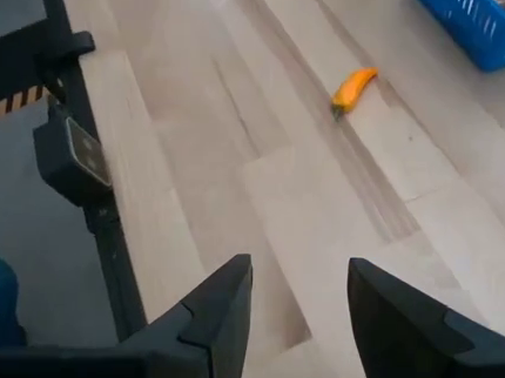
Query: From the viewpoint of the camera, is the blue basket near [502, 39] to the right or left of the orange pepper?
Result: Right.
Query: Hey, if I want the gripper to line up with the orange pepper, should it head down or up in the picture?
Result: Up.
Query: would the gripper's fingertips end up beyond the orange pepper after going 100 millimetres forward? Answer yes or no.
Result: No.
